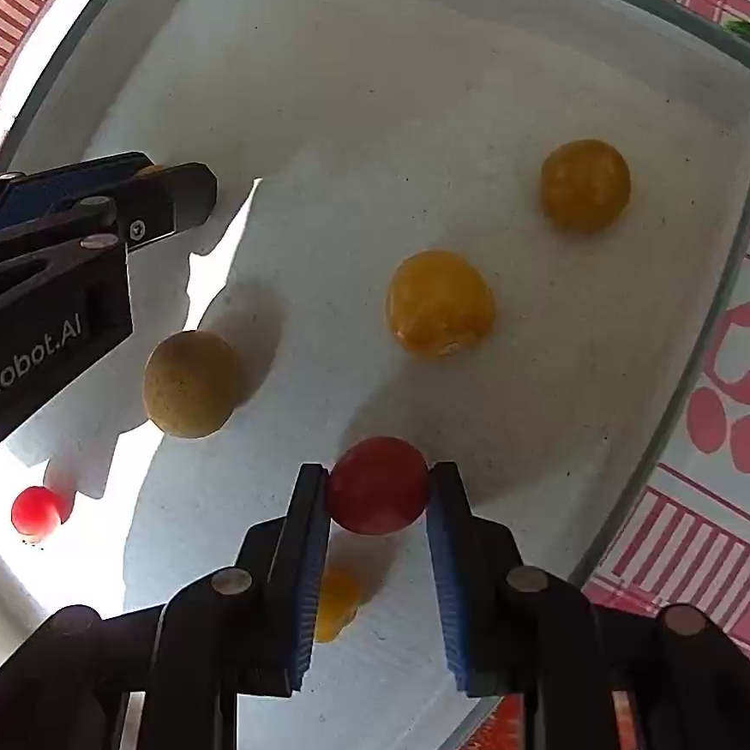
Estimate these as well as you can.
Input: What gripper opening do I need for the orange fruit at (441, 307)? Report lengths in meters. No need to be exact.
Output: About 0.02m
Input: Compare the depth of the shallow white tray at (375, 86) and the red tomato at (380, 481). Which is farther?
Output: The shallow white tray
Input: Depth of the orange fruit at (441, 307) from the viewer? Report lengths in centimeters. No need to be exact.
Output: About 11cm
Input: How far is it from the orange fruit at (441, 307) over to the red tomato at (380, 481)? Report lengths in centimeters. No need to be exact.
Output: About 4cm
